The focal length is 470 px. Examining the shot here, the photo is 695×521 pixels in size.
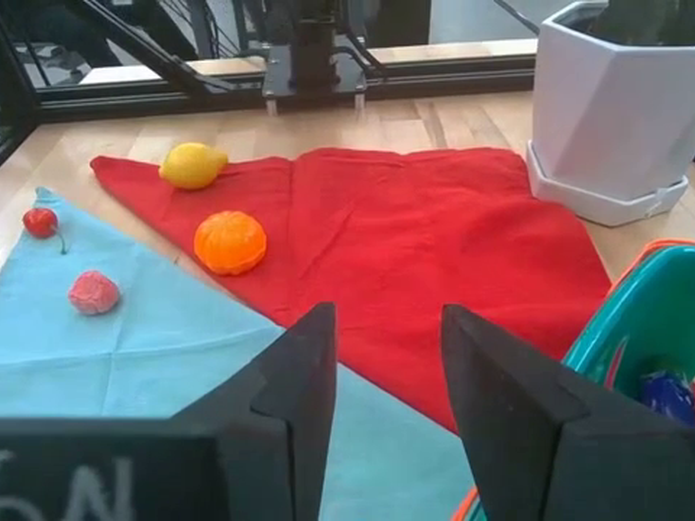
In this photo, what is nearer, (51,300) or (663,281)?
(663,281)

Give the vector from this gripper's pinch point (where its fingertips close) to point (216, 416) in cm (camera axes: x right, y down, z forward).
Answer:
(-2.6, 0.2, -5.0)

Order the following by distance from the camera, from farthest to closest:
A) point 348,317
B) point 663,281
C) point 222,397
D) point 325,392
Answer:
point 348,317, point 663,281, point 325,392, point 222,397

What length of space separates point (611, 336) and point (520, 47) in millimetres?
604

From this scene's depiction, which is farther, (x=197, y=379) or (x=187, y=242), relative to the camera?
(x=187, y=242)

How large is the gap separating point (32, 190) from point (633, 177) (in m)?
0.545

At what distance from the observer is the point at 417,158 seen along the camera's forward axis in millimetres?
468

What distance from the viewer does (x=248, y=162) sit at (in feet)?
1.541

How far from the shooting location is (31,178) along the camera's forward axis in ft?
1.577

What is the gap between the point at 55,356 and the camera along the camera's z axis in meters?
0.301

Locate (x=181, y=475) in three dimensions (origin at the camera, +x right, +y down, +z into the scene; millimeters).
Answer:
(-12, 16, 35)

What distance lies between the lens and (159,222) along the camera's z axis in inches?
15.93

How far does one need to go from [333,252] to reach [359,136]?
199mm

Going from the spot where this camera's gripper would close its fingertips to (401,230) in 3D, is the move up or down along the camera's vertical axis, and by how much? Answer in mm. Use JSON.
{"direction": "up", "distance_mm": 42}

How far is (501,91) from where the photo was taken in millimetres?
589

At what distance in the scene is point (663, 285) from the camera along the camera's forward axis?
0.224 m

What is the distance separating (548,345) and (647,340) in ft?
0.196

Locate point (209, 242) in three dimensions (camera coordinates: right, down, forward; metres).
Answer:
(-0.102, -0.014, 0.346)

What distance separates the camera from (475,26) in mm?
3273

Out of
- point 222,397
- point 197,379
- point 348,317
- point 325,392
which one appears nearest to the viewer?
point 222,397

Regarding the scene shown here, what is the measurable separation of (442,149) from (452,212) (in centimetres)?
11.7

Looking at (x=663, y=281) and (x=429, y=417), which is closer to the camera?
(x=663, y=281)

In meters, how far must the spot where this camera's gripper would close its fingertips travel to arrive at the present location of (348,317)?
0.211

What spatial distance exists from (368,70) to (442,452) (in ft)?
1.617

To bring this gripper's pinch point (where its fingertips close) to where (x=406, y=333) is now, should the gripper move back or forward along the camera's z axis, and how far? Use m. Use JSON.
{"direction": "forward", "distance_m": 0.198}

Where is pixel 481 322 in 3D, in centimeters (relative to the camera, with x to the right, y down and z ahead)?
(2.7, 1.3, 9.7)

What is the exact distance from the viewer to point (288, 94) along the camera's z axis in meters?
0.553
